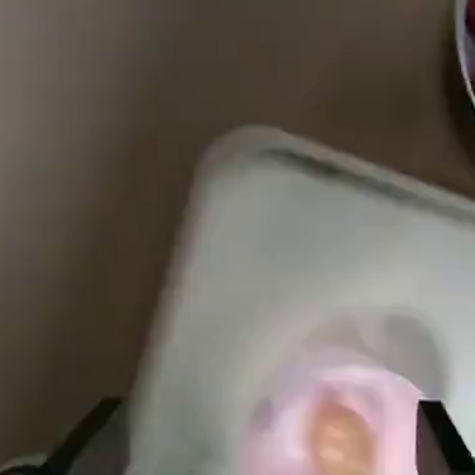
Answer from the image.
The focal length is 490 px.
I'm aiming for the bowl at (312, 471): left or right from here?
right
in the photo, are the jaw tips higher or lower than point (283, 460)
In the photo, the jaw tips appear higher than point (283, 460).
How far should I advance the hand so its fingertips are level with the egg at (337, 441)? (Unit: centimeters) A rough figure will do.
14 centimeters or so.
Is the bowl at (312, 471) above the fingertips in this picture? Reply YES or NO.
NO.
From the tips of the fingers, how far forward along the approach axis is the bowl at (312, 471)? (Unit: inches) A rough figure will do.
About 6 inches along the axis.
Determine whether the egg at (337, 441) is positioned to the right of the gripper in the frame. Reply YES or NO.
YES
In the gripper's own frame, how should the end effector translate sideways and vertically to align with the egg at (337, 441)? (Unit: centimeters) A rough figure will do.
It's 3 centimeters to the right and 9 centimeters down.
